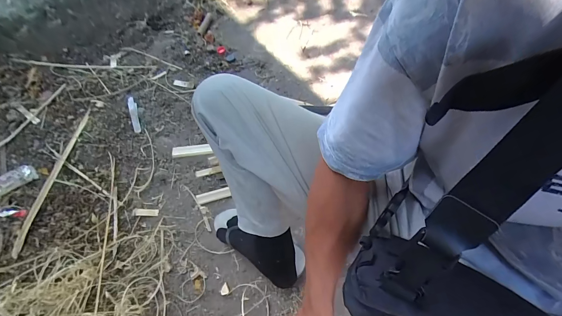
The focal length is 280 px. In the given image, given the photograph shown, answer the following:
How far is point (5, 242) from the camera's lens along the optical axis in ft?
2.30

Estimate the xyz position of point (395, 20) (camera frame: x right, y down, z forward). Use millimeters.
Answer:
(82, -99, 201)

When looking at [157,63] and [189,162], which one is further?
[157,63]

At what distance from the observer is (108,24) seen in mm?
1135

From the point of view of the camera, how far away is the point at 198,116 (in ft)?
1.49

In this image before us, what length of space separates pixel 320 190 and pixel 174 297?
52.1cm

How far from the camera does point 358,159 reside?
31.3cm

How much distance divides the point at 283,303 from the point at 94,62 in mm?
1092

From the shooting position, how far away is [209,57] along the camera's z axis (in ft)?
3.45

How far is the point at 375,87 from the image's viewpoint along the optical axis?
0.779 ft

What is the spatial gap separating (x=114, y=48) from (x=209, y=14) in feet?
1.33

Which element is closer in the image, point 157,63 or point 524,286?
point 524,286

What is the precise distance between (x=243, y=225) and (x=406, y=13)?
49.3 cm

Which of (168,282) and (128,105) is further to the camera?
(128,105)

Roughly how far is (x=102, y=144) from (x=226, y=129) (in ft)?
2.10

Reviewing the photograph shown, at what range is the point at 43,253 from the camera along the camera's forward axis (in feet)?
2.27

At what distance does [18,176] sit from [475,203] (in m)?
1.06

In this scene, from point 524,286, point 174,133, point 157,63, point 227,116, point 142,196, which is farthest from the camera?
point 157,63

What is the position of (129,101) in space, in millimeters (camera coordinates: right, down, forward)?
(-512, -190, 947)

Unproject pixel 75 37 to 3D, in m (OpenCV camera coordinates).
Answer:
(-0.811, -0.479, 1.107)

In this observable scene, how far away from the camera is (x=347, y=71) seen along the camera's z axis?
949 millimetres

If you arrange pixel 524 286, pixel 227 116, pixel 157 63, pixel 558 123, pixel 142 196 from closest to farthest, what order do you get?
pixel 558 123, pixel 524 286, pixel 227 116, pixel 142 196, pixel 157 63

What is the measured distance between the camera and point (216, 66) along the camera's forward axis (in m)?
1.02
